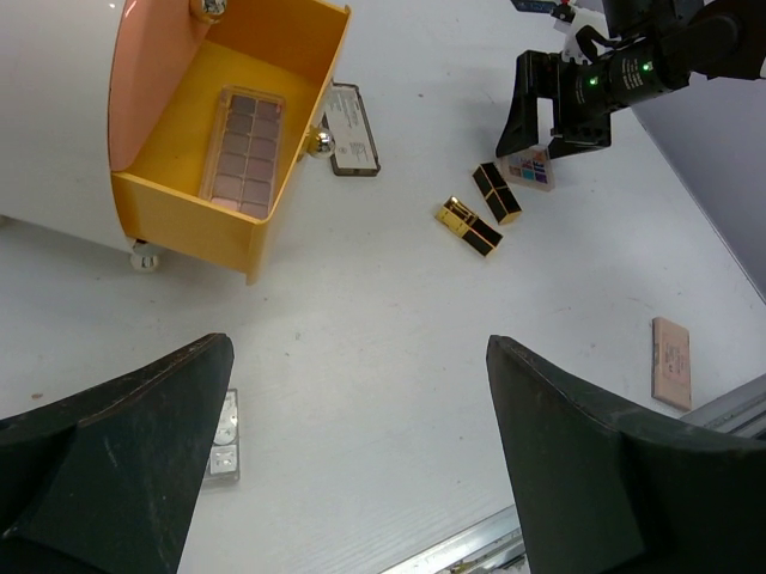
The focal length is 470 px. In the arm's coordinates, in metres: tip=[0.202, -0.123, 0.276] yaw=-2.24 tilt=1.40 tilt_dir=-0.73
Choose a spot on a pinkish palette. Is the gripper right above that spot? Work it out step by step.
Pinkish palette: at (242, 148)
Going straight down, the gripper lands at: (259, 464)
Error right in the picture ≈ -0.052 m
Error up in the picture ≈ 0.209 m
Picture right, in the arm's axes = (cos(yaw), sin(yaw)) = (cos(-2.24), sin(-2.24)) = (-0.620, -0.784)
Picture up, in the arm's axes = (-sin(yaw), cos(yaw)) = (0.784, -0.620)
Move = error right × picture right + error up × picture up = -0.052 × (-0.620, -0.784) + 0.209 × (0.784, -0.620) = (0.196, -0.089) m
Goal = tip + move = (0.202, -0.123) + (0.196, -0.089) = (0.398, -0.212) m
Length of the move = √(0.196² + (-0.089)²) = 0.215 m
Lined up (within 0.02 m)? 0.215 ≥ 0.02, so no
